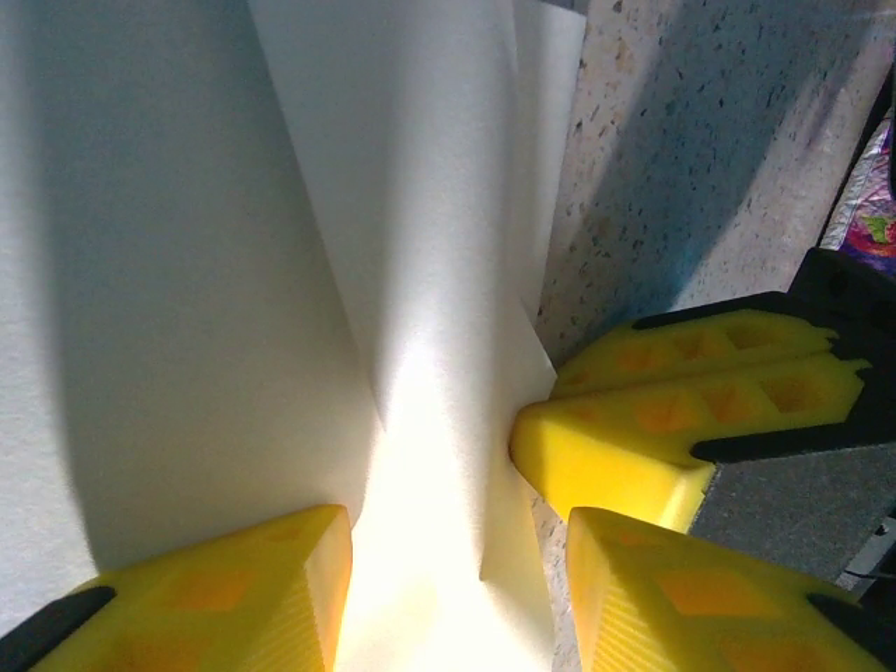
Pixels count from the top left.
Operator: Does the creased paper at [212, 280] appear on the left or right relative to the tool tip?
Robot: left
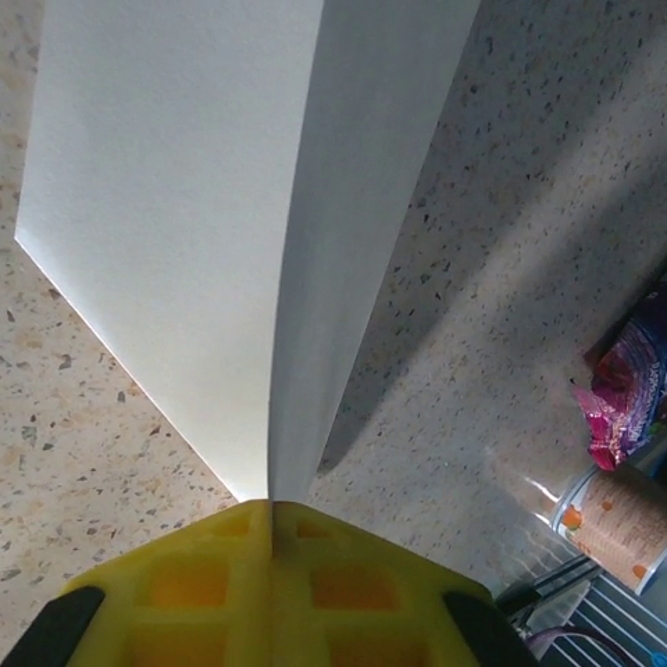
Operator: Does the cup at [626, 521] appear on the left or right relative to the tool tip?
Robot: right
